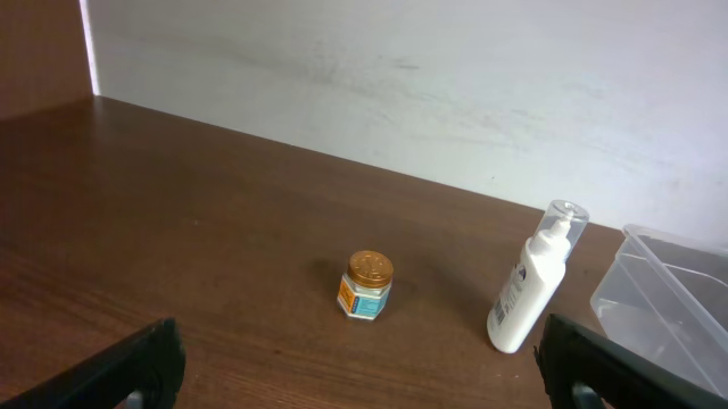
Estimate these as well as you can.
- What's the distance from my viewpoint to the surface at (445,264), in cm? Roughly is fine. Write numbers in words.
- Forty-three centimetres
- What's the distance from my viewpoint to the surface at (393,197), in cm? Roughly is fine. Write numbers in words.
- Fifty-five centimetres
- What's the distance from my viewpoint to the surface at (309,49), in cm? Roughly is fine. Write numbers in words.
- Fifty-six centimetres
- What's the distance from my viewpoint to the surface at (100,203), in cm? Roughly is fine. Write numbers in words.
- Thirty-nine centimetres
- What's the distance from my viewpoint to the surface at (126,21), in cm? Roughly is fine. Write numbers in words.
- Fifty-nine centimetres
